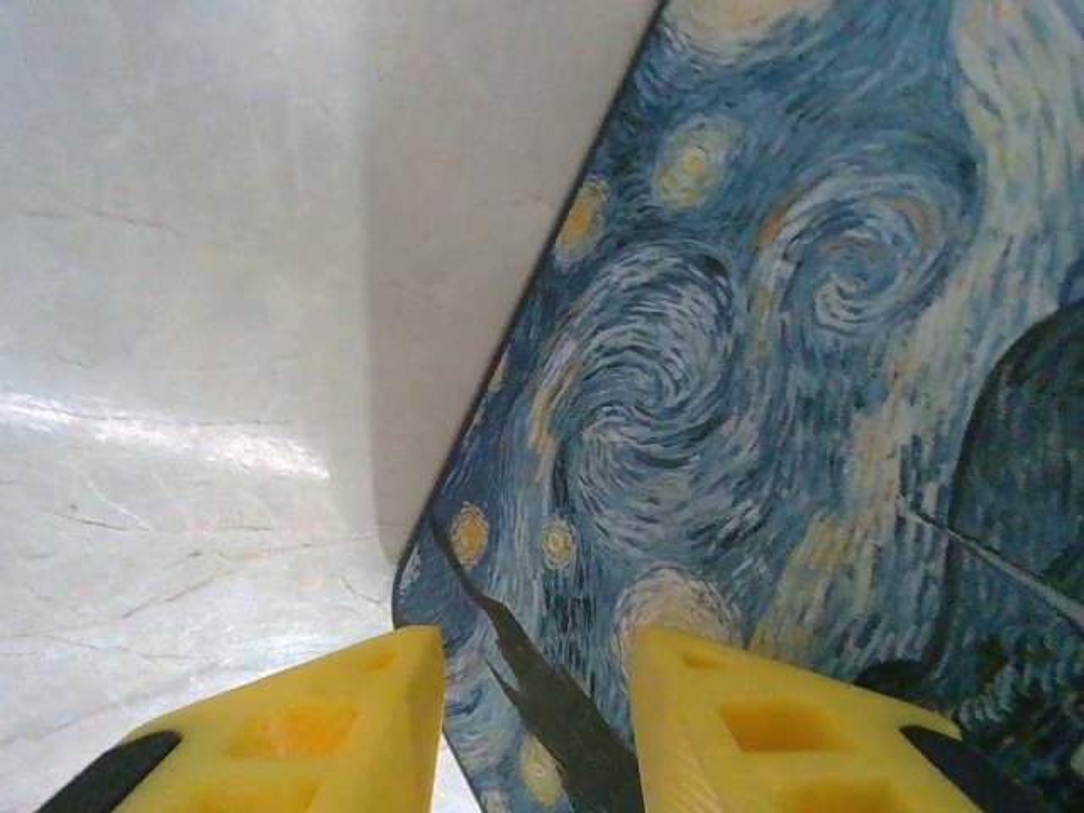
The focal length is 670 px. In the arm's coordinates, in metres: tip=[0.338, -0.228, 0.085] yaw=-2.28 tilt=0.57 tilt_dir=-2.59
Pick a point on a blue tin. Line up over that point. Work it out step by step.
Blue tin: pixel (813, 425)
Going straight down, the gripper lands at: (370, 423)
Gap right in the image ~ 0.034 m
Gap up in the image ~ 0.032 m
Image right, in the arm's axes = (cos(yaw), sin(yaw)) = (cos(-2.28), sin(-2.28)) = (-0.651, -0.759)
Image up, in the arm's axes = (-sin(yaw), cos(yaw)) = (0.759, -0.651)
Move = gap right * image right + gap up * image up = 0.034 * (-0.651, -0.759) + 0.032 * (0.759, -0.651) = (0.002, -0.047) m
Target = tip + move = (0.338, -0.228) + (0.002, -0.047) = (0.340, -0.275) m
Distance to move = sqrt(0.002**2 + (-0.047)**2) = 0.047 m
Already lined up (within 0.02 m)? 0.047 >= 0.02, so no
